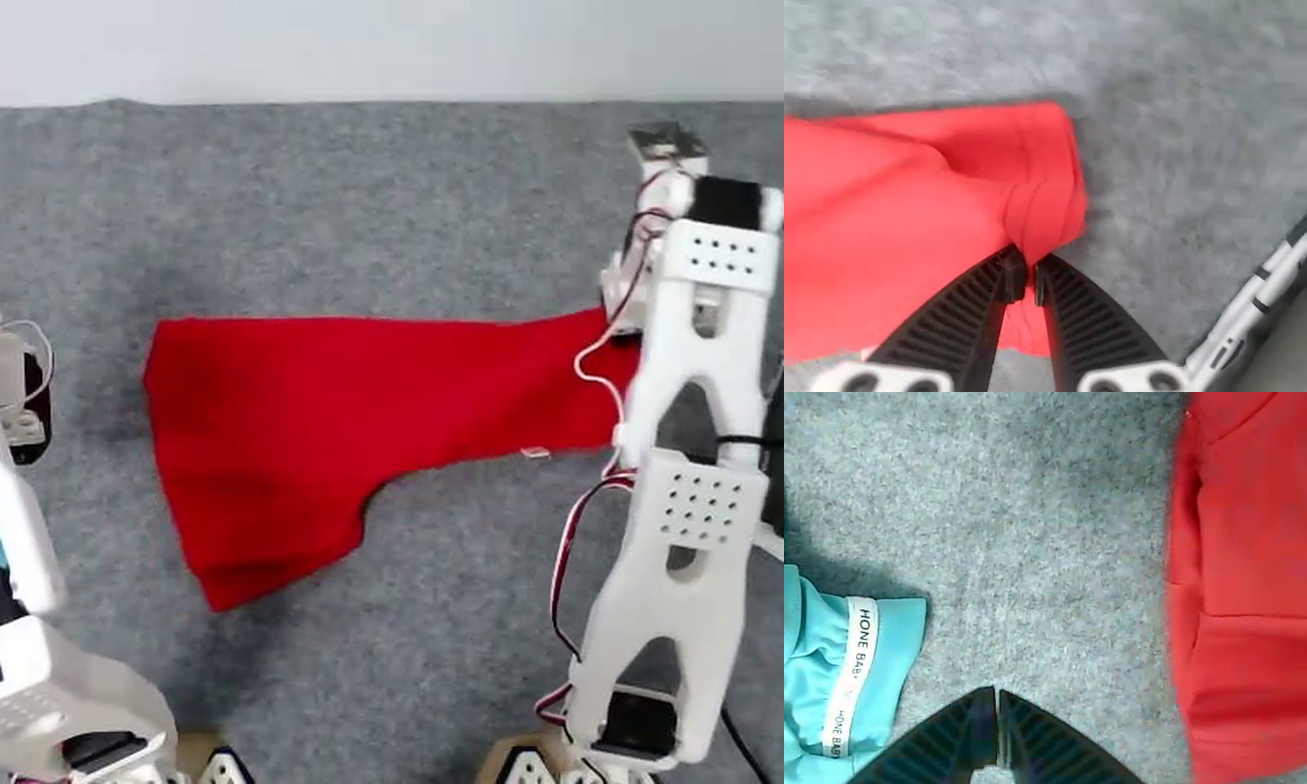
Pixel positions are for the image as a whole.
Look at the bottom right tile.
[request] The spot at <1168, 588> — depth?
[reply] 0.196 m
[request] How far from the camera would you say the spot at <1253, 552> is?
[reply] 0.188 m
[request] I'm wondering how far the spot at <1136, 539> is from the spot at <1265, 546>.
[reply] 0.046 m
[request] How far is the spot at <1136, 539> from me, looking through this camera?
[reply] 0.191 m
